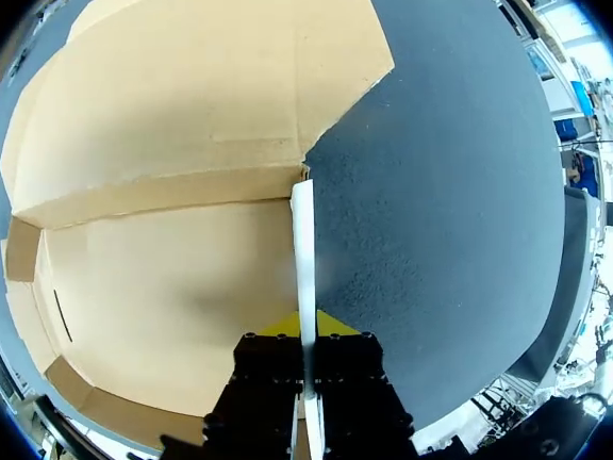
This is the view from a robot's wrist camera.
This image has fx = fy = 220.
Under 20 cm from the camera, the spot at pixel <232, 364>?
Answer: yes
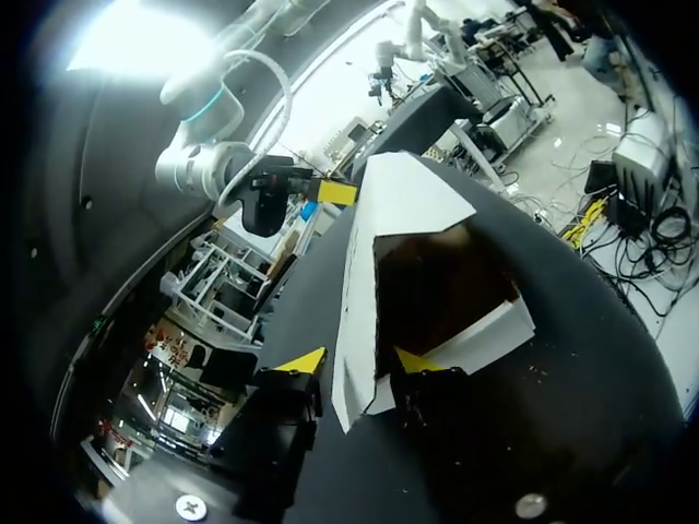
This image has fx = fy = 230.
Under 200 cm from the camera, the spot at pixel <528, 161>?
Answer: yes
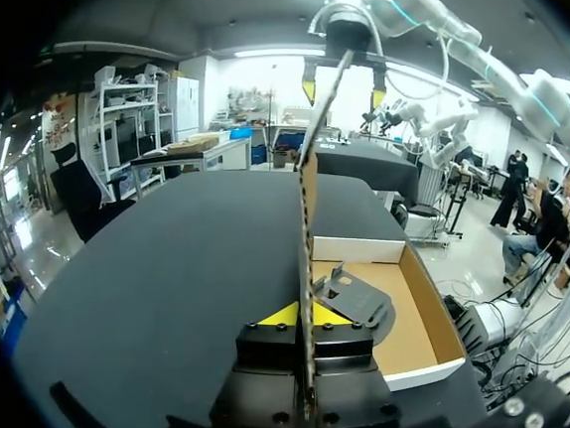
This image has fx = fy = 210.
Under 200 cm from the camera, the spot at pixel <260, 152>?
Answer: no
